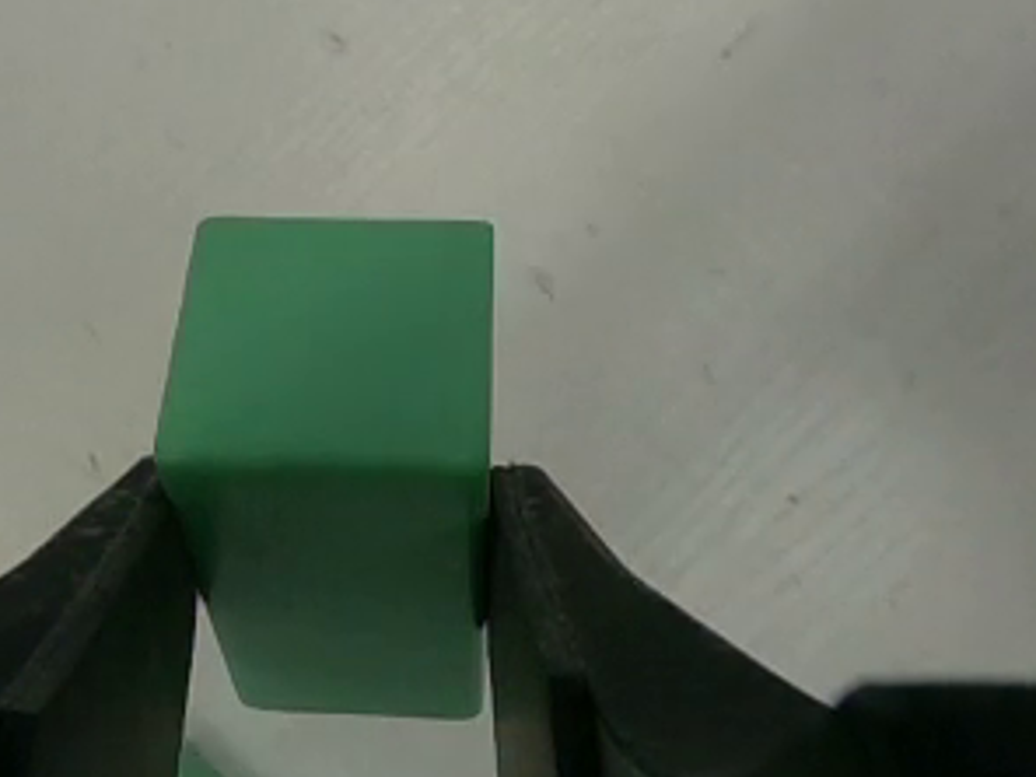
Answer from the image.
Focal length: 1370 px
(1) Say the depth of the green block located at (323, 435).
A. 21cm B. 13cm
Solution: B
(2) 1.3cm wide hole, the green block located at (323, 435) pass or not
A. No B. Yes
Solution: A
